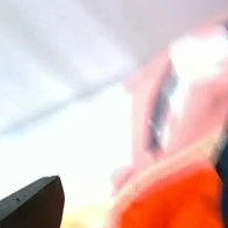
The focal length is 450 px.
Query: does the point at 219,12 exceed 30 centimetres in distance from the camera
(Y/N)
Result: Y
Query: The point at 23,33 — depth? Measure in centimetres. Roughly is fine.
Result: 53 centimetres
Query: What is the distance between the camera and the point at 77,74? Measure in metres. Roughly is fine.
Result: 0.58 metres
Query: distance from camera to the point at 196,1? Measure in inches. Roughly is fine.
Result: 20 inches
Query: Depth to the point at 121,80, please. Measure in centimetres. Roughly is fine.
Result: 58 centimetres
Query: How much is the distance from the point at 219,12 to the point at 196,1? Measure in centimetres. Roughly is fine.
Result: 3 centimetres
